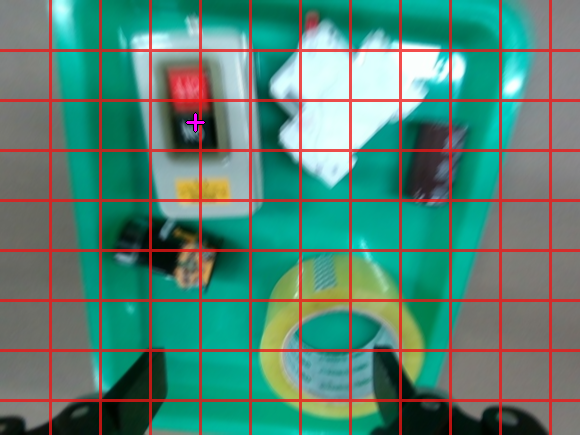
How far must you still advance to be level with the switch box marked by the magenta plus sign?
1.0 inches
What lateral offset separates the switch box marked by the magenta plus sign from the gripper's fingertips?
1.6 inches left
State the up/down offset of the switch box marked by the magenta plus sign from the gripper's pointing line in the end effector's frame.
4.4 inches up
